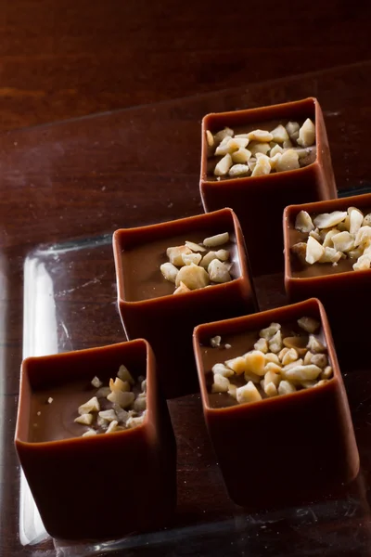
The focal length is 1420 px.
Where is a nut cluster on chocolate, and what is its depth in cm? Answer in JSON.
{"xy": [275, 364], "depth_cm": 27.7}
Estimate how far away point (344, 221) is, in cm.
30.8
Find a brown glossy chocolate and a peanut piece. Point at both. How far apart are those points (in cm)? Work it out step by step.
Brown glossy chocolate: at (279, 425), depth: about 27.1 cm
Peanut piece: at (302, 372), depth: about 27.3 cm
Gap in the image plane: about 1.1 cm
Depth gap = 27.3 - 27.1 = 0.2 cm
Straight-line distance = sqrt(gap in the image plane^2 + depth gap^2) = sqrt(1.1^2 + 0.2^2) = 1.1 cm
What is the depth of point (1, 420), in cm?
32.8
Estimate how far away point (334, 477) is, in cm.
28.5
